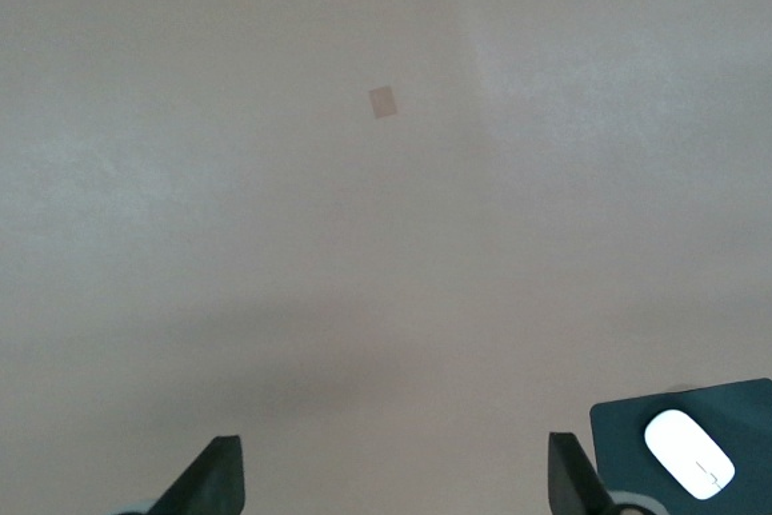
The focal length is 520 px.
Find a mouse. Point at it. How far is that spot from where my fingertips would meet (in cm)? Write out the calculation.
Where the fingertips would meet: pixel (398, 444), depth ≈ 16.4 cm
Mouse: pixel (680, 443), depth ≈ 54.7 cm
Forward = object depth - fingertip depth = 54.7 - 16.4 = 38.3 cm
Right of the fingertips ≈ 27.7 cm
Down from the fingertips ≈ 14.6 cm
Straight-line distance = √(forward² + right² + down²) = √(38.3² + 27.7² + 14.6²) = 49.5 cm
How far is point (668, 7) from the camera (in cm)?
52.2
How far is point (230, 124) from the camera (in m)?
0.535
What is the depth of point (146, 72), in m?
0.529
